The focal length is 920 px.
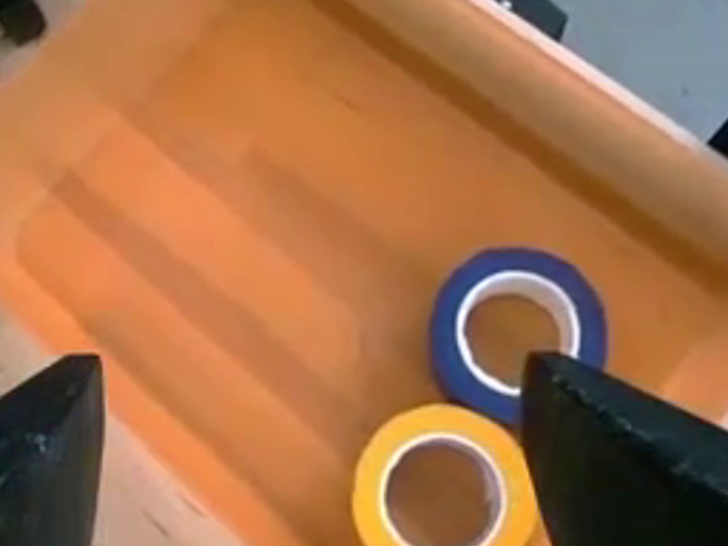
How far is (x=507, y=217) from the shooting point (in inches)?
14.58

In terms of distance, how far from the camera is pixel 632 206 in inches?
14.19

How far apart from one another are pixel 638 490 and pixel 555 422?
15 mm

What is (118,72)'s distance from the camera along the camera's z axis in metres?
0.361

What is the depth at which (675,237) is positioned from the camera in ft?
1.172

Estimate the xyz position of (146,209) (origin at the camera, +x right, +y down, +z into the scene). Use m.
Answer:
(-0.091, -0.027, 0.374)

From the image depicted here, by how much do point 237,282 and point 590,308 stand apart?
5.20 inches

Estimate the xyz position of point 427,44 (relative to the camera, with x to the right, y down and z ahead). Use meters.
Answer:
(0.024, -0.090, 0.366)

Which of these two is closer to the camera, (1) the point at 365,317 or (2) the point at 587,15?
(1) the point at 365,317

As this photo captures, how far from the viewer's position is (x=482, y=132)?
0.378 m

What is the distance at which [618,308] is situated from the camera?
1.185 ft

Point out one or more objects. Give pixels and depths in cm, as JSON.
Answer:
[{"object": "yellow tape roll", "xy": [442, 493], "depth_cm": 34.4}, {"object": "blue tape roll", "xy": [513, 322], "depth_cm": 36.1}]

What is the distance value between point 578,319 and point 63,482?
0.273 metres

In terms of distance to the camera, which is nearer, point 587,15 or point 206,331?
point 206,331

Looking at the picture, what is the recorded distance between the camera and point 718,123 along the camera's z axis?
1.302 m

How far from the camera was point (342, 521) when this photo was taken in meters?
0.344

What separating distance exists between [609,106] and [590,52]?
1.055 m

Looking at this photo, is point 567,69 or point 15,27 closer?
point 567,69
